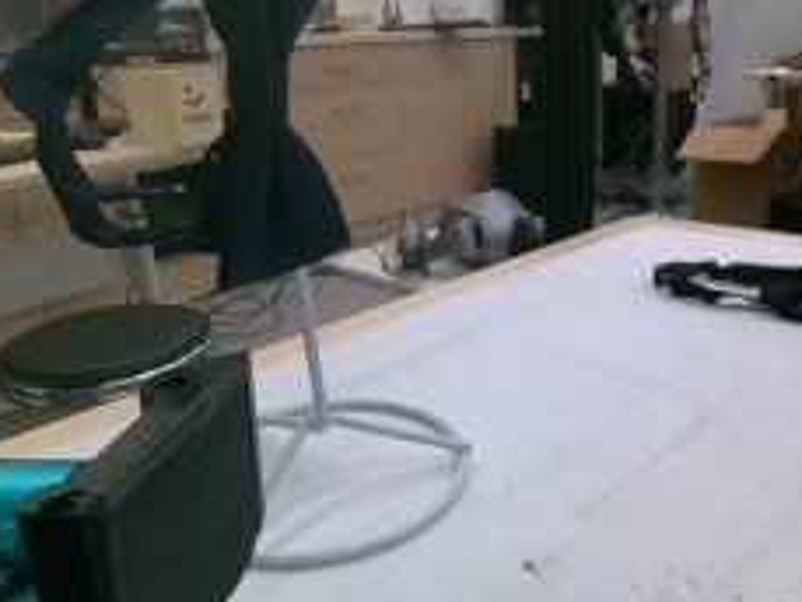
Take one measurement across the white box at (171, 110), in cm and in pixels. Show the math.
Real span ≈ 14.5 cm
Edges: (171, 68), (171, 145)
Span in pixels = 145 − 68 = 77 px
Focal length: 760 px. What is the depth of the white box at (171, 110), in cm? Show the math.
Distance = focal length × real span / span in pixels = 760 × 14.5 / 77 = 143.1 cm
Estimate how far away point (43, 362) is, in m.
1.09
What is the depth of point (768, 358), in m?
0.45
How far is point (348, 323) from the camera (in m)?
0.60
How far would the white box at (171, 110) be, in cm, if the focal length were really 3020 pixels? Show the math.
Distance = focal length × real span / span in pixels = 3020 × 14.5 / 77 = 568.7 cm
